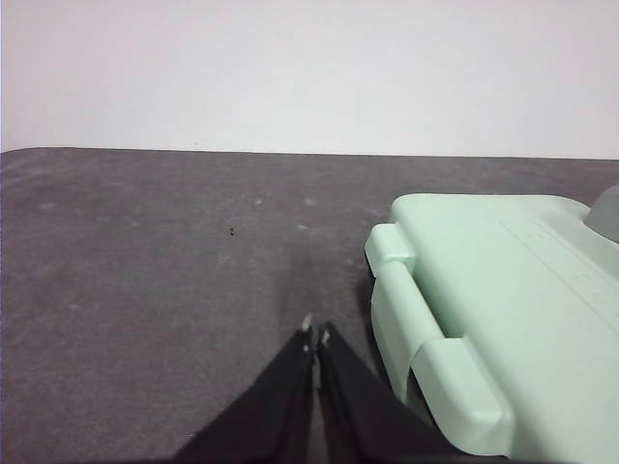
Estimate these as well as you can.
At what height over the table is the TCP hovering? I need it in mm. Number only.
135
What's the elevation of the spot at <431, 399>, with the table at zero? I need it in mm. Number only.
63
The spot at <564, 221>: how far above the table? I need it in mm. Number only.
88
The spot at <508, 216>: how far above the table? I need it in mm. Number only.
88
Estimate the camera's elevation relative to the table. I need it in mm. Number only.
221
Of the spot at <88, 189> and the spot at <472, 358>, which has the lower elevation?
spot at <88, 189>
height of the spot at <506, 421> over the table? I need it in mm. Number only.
77
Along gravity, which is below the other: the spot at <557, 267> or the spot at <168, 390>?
spot at <168, 390>
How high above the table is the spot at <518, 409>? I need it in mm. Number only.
82
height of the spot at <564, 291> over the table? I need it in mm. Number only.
88
